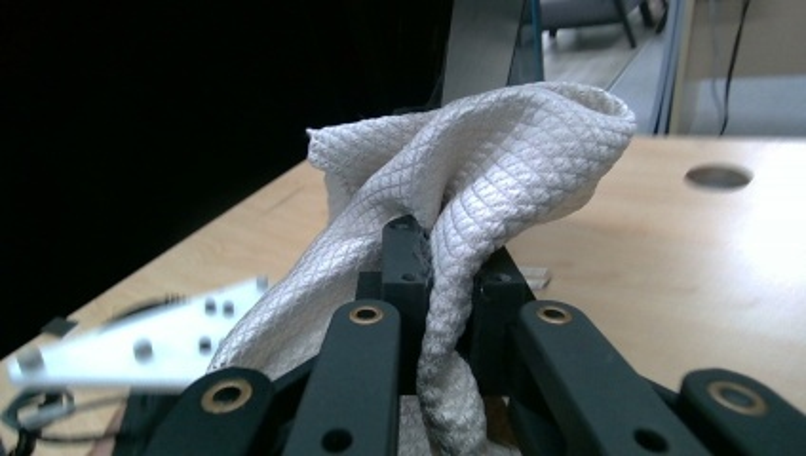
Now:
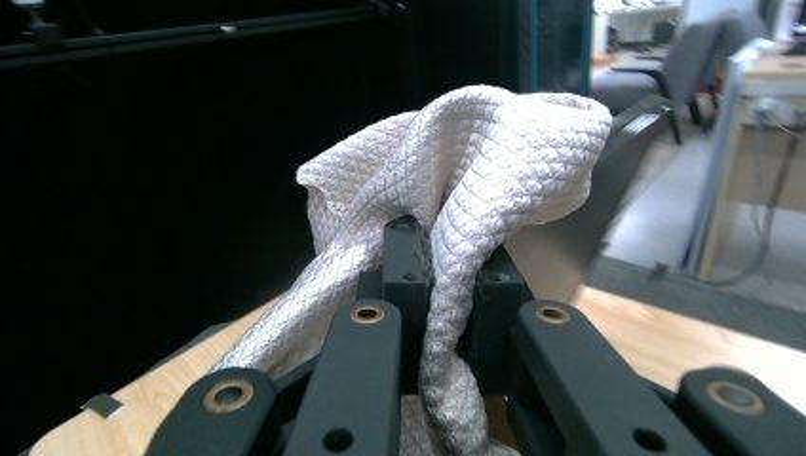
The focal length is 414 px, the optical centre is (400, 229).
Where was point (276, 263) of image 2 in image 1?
hidden
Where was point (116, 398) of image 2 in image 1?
[71, 319]
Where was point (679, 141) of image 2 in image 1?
[634, 45]
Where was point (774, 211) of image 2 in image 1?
[731, 83]
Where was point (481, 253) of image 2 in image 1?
moved
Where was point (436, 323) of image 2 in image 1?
moved
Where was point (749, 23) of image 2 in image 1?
out of view
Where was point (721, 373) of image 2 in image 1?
on the gripper
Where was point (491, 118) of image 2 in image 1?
moved
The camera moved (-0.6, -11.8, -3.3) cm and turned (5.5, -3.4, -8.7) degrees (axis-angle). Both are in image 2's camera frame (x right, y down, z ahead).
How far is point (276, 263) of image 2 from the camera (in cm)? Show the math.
Same point in image 1: hidden, so can't triangulate
Depth by eye ≈ 132.0 cm
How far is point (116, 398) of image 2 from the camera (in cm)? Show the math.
Same point in image 1: (71, 319)
Lens distortion: small
Without the rotation = (71, 319) rotated by (-5.5, 3.4, 8.7) degrees = (91, 308)
Parallax in y = 308 - 398 = -90 px
Pixels from centre = 308 - 229 = 79 px
Depth = (focal length · move down - pixels from centre · move ahead) / parallax = (414 · (-11.8) - 79 · (-3.3)) / (-90) = (-4885.2 - (-260.7)) / (-90) = -4624.5 / (-90) = 51.4 cm
